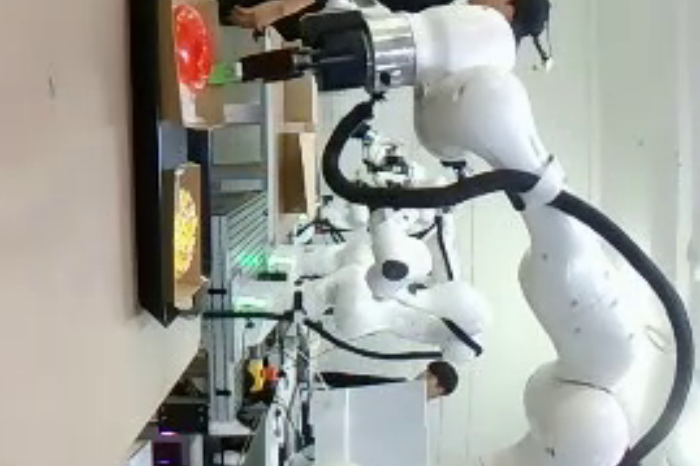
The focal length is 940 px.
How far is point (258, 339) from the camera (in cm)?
287.4
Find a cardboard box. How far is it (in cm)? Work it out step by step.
Position in the image: (186, 175)
Endpoints: (183, 165), (183, 308)
Size in pixels = 308 - 165 = 143 px
Real size ≈ 16.0 cm
Depth = focal length × real size / size in pixels = 940 × 16.0 / 143 = 105.2 cm
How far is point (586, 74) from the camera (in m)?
4.899
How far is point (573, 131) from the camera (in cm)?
492.5
